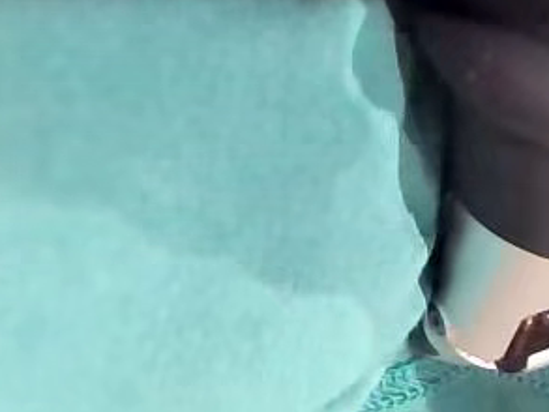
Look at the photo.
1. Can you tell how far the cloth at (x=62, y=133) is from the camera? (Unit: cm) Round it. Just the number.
6
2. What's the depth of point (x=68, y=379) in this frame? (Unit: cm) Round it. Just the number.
7
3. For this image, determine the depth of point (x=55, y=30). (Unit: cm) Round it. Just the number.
6
